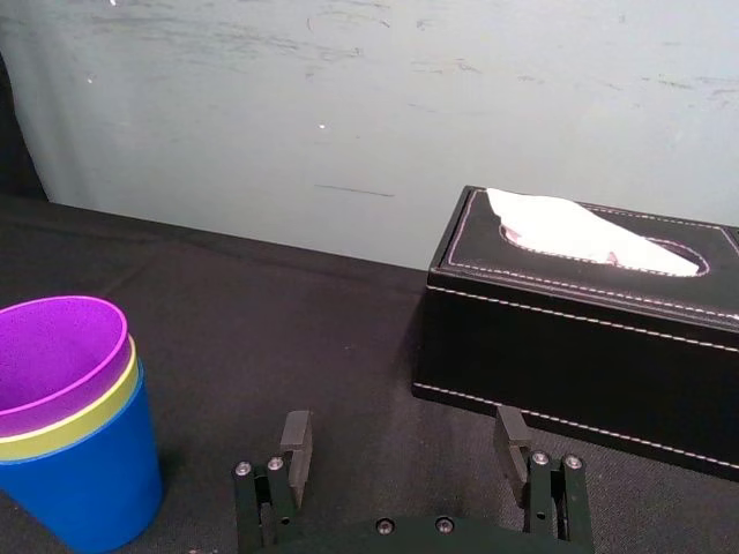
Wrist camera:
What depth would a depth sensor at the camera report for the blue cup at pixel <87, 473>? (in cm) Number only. 16.7
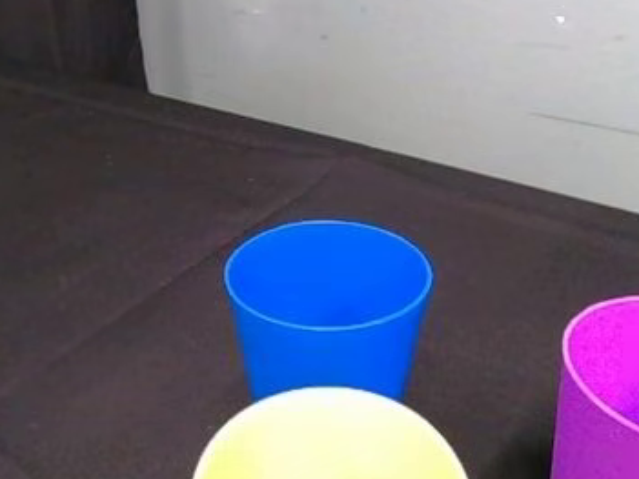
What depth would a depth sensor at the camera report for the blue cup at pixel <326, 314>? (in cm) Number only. 26.8
